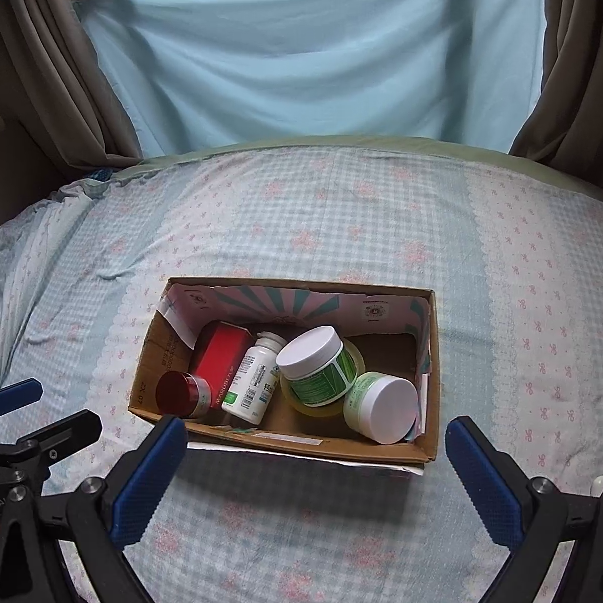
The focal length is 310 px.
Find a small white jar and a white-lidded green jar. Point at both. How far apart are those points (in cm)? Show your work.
Small white jar: at (381, 408), depth ≈ 27.5 cm
White-lidded green jar: at (314, 363), depth ≈ 28.2 cm
Gap in the image plane ≈ 7.5 cm
Depth gap = 28.2 − 27.5 = 0.7 cm
Straight-line distance = √(gap in the image plane² + depth gap²) = √(7.5² + 0.7²) = 7.5 cm
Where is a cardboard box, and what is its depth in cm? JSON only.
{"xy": [392, 325], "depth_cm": 35.1}
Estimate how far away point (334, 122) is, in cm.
75.3
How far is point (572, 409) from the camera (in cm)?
28.8
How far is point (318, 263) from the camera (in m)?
0.440
